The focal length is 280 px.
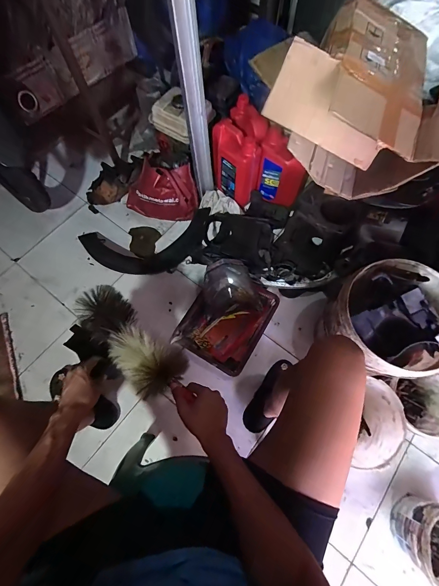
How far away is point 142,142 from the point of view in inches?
55.66

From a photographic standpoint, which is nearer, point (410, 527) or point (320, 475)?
point (320, 475)

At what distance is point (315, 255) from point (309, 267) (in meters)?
0.051

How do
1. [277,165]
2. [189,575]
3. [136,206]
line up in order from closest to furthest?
[189,575] < [277,165] < [136,206]

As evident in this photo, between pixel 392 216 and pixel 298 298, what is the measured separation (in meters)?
0.443

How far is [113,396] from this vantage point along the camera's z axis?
1046mm

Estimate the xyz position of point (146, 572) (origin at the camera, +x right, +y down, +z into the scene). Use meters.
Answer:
(-0.098, 0.376, 0.381)

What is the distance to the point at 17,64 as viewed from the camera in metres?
1.060

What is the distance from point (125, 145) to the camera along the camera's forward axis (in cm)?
152.6

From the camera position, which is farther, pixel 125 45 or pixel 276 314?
pixel 125 45

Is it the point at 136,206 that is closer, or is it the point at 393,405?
the point at 393,405

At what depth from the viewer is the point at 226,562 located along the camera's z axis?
39.0cm

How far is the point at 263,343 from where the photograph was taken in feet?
3.565

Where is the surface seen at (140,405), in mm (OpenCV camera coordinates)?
(-284, 403, 1014)

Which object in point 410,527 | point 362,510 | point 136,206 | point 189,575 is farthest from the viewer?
point 136,206

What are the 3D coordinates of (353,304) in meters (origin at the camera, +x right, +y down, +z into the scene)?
(0.409, 0.036, 0.863)

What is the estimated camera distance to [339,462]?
454 millimetres

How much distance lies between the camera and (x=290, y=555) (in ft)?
1.191

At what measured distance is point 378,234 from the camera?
1013 mm

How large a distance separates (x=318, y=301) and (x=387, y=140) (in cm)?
63.8

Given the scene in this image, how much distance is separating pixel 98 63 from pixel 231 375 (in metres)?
1.558

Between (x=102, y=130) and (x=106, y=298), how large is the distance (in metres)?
0.901

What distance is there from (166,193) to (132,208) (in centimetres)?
22.9
